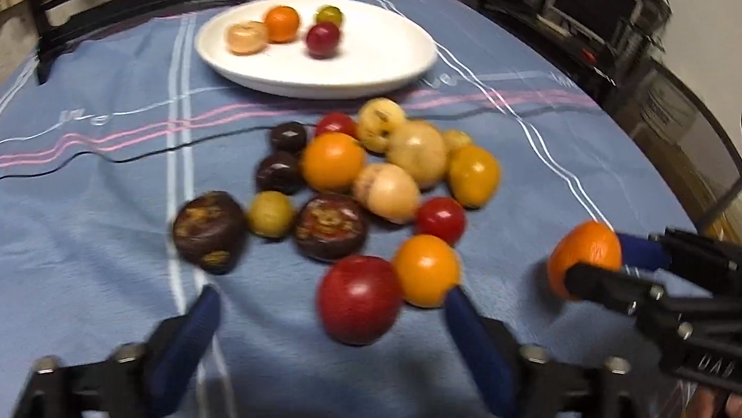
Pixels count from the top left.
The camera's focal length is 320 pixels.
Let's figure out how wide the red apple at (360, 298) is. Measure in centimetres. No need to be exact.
4 centimetres
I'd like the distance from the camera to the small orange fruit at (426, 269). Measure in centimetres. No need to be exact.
15 centimetres
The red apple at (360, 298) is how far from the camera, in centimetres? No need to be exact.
13 centimetres
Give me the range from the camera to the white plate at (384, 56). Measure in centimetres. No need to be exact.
33 centimetres
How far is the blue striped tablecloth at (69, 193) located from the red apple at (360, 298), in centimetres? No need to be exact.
21 centimetres
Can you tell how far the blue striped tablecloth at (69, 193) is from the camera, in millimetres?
177 millimetres
